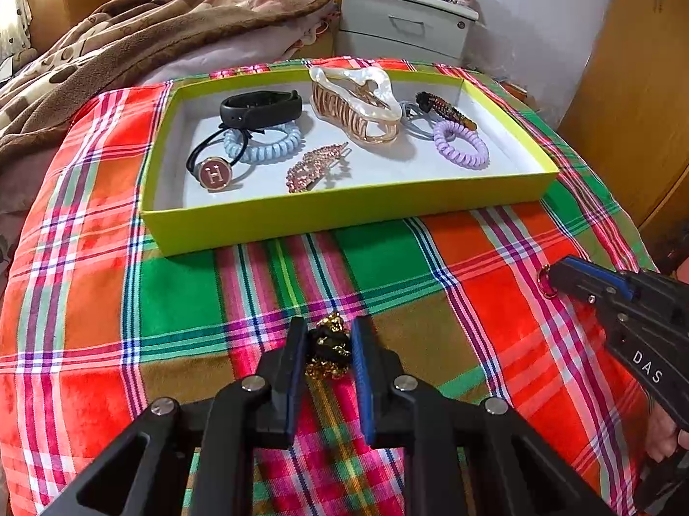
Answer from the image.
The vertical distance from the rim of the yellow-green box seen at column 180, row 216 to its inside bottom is 3 cm.
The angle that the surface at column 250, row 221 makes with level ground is 88°.
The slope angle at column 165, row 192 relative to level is 76°.
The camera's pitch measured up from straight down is 34°.
